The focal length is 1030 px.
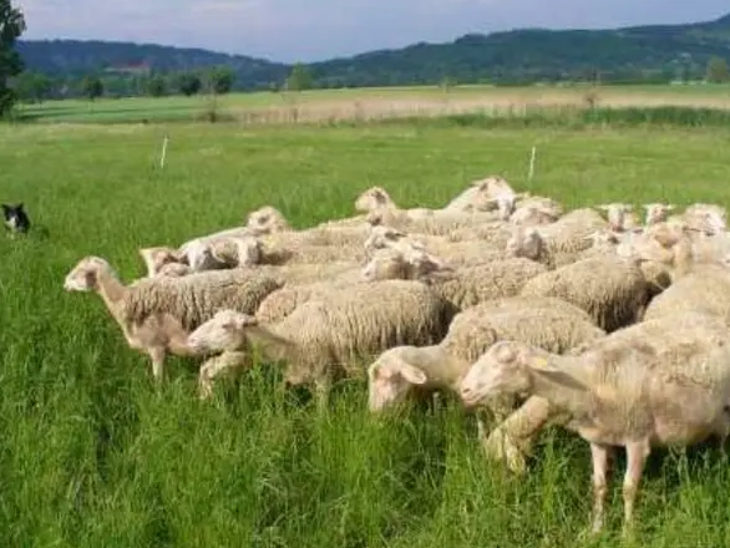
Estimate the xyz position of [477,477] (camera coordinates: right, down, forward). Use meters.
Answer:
(0.64, 1.16, 5.85)

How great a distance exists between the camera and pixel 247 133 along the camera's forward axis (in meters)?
51.7

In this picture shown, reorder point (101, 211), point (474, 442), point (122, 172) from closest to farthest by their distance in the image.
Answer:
point (474, 442) → point (101, 211) → point (122, 172)

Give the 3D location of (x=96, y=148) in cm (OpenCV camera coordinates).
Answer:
(-1063, -496, 4148)

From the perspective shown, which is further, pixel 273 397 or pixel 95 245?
pixel 95 245

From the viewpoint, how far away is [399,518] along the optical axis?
5.64m

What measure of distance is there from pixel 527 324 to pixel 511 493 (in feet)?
6.05

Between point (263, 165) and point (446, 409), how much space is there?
26082mm

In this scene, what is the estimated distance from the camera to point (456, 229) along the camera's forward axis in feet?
42.8

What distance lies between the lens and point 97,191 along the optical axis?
22.1 m

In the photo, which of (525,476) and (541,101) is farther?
(541,101)

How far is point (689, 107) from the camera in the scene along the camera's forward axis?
61.1 m

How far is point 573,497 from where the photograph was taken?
19.5 ft

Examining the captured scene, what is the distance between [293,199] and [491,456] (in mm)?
12883

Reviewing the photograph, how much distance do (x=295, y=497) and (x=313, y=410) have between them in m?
1.37

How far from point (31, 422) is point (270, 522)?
176 centimetres

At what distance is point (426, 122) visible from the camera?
5974 centimetres

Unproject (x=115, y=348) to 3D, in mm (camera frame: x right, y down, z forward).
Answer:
(-2115, 629, 8828)

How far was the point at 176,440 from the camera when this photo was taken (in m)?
6.09

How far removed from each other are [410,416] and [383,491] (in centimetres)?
98

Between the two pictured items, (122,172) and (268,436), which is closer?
(268,436)

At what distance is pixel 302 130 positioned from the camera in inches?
2140

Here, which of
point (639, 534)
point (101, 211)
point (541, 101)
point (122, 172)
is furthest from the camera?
point (541, 101)
